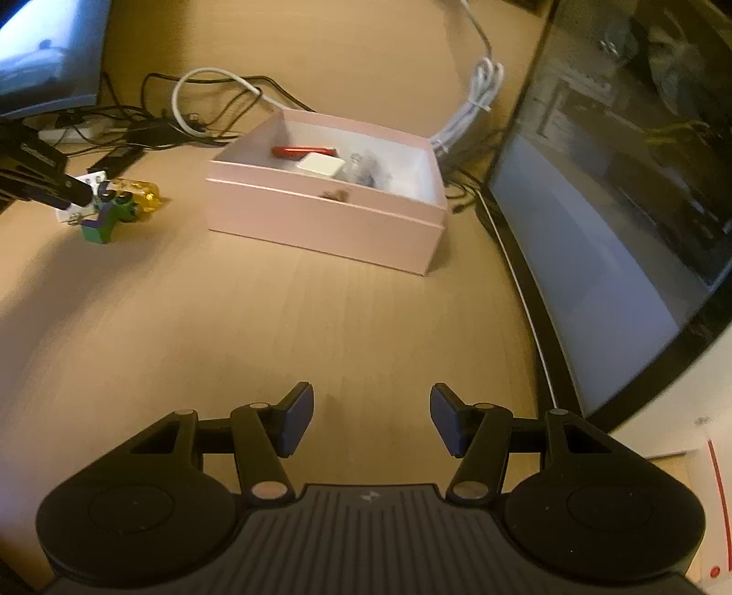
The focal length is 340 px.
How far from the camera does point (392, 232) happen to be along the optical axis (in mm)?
265

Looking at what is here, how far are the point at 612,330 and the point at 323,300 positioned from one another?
197mm

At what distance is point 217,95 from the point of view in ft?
1.322

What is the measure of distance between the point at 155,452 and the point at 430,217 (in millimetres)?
239

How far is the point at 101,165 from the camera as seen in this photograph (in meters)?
0.303

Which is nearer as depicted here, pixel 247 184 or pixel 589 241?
pixel 589 241

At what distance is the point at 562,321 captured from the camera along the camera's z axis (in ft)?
0.713

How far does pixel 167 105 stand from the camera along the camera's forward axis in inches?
15.93

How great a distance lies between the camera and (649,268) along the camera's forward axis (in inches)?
5.41

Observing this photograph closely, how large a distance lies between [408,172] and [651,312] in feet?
1.108

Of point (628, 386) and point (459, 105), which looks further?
point (459, 105)

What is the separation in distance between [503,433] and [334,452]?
0.121 m

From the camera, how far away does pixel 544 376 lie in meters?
0.247

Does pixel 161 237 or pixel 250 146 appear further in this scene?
pixel 250 146

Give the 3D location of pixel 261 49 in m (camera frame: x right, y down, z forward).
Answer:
(-0.146, -0.364, 0.355)

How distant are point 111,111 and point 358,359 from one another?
1.965 ft

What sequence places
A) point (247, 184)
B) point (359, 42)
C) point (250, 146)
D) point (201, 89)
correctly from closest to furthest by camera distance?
1. point (247, 184)
2. point (250, 146)
3. point (359, 42)
4. point (201, 89)

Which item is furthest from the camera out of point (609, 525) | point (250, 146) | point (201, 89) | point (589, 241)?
point (201, 89)

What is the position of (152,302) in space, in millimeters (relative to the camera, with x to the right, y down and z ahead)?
(-155, -8, 213)

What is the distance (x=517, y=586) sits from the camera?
1.31 inches

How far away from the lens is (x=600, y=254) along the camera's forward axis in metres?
0.186

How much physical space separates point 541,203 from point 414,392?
8.03 inches

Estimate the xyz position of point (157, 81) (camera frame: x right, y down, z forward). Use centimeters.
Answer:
(-32.9, -36.4, 37.3)
